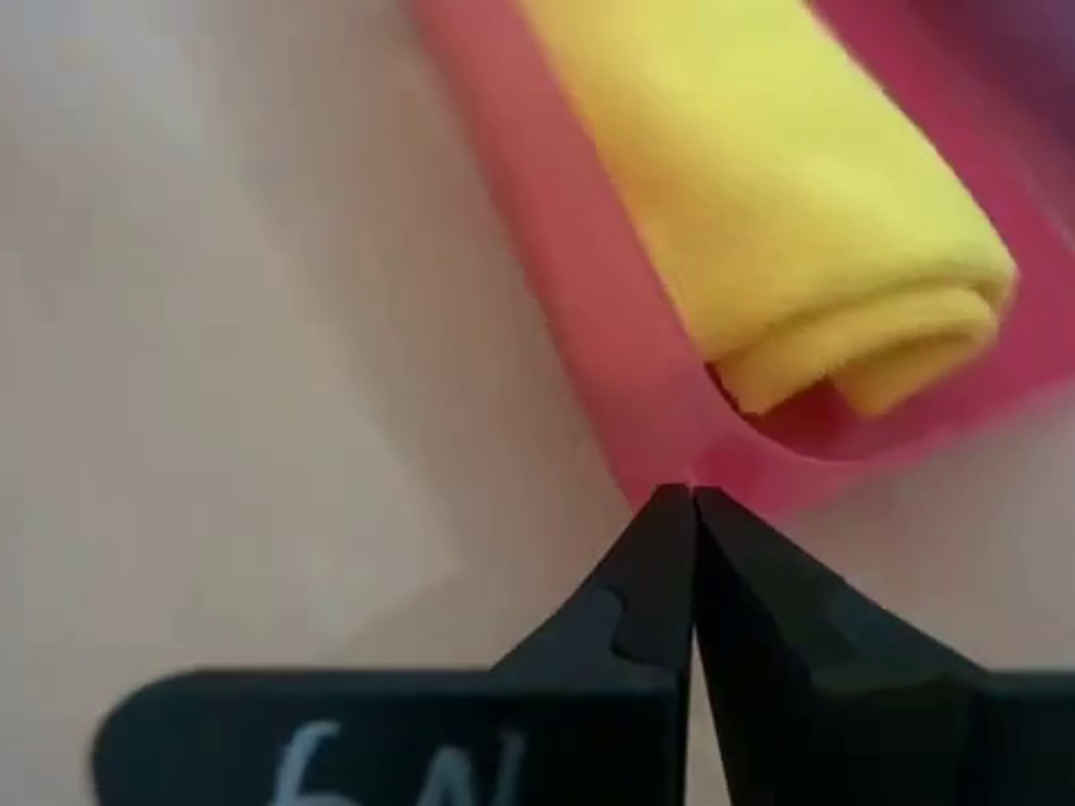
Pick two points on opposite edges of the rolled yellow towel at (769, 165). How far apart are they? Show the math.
Real span ≈ 6.0 cm
Endpoints: (645, 243), (885, 94)
Apparent span = √((885 - 645)² + (243 - 94)²) = 282 px
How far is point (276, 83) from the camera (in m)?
0.184
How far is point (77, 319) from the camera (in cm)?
14.7
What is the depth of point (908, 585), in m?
0.161
